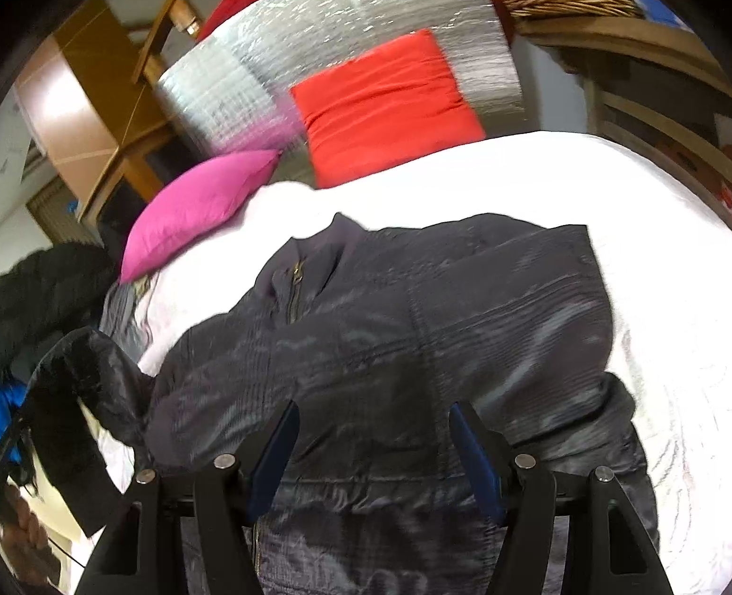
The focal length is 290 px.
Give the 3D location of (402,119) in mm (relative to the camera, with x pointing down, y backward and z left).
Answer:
(-386, -538, -74)

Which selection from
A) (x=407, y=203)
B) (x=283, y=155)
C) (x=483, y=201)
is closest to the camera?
(x=483, y=201)

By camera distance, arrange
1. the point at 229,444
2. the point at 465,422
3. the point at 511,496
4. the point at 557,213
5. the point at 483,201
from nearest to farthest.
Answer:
the point at 511,496 < the point at 465,422 < the point at 229,444 < the point at 557,213 < the point at 483,201

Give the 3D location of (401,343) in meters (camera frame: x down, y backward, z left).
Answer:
(0.032, -0.200, -0.024)

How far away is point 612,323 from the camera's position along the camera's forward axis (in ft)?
0.415

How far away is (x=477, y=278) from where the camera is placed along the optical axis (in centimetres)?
20.1

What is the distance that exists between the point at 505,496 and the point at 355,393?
138 millimetres

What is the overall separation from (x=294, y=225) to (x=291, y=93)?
1.555ft

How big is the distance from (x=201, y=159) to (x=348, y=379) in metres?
0.978

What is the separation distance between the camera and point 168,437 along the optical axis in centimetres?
23.1

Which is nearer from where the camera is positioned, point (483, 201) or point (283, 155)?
point (483, 201)

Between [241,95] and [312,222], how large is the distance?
1.901 feet

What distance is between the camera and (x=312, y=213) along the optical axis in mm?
500

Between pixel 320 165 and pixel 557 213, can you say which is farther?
pixel 320 165

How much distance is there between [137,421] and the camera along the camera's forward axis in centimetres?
27.1

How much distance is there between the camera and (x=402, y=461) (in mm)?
141

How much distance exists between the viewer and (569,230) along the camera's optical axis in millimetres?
182

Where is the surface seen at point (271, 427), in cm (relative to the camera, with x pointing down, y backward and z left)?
(4.8, -9.7, 3.6)

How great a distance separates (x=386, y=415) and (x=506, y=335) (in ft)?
0.287

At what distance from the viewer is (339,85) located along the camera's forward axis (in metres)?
0.582

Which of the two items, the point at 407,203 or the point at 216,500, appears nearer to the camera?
the point at 216,500

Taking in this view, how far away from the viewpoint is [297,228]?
0.487 meters

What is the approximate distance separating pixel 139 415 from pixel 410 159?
647mm
